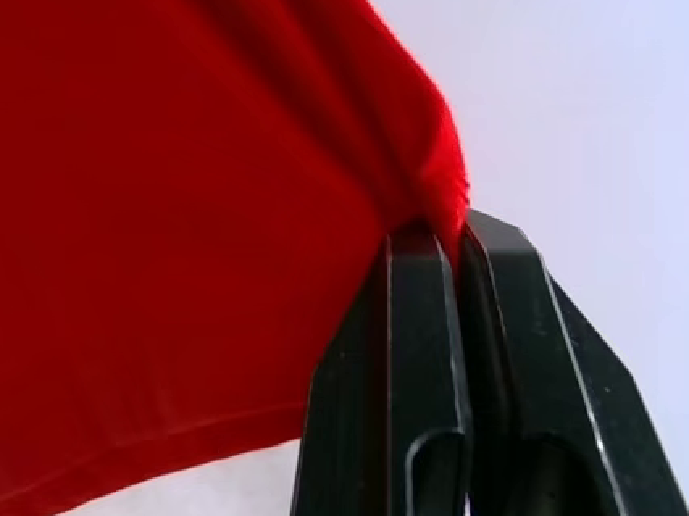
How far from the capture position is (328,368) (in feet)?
0.229

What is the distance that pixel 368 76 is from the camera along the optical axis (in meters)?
0.086

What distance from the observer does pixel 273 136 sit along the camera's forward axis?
0.328 ft

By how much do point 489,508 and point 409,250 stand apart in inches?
1.16

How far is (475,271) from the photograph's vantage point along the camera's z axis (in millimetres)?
75

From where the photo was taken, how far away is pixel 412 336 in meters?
0.067

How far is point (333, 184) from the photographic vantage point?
0.318 feet

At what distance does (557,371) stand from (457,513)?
18 mm

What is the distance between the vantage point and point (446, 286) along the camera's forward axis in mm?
72

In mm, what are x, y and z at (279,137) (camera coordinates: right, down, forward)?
(-10, -19, 100)

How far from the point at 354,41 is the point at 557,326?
4.8 centimetres

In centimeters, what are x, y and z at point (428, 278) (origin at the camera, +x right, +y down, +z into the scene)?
(1.0, 0.2, 7.3)

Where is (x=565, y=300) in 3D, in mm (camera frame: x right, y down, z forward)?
(26, 5, 73)

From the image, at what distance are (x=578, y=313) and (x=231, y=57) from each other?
64 millimetres

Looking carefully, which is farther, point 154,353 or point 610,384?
point 154,353

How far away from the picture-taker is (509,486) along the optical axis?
62 mm

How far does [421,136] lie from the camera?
0.083m

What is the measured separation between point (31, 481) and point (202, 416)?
0.184 feet

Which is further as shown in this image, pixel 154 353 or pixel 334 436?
pixel 154 353
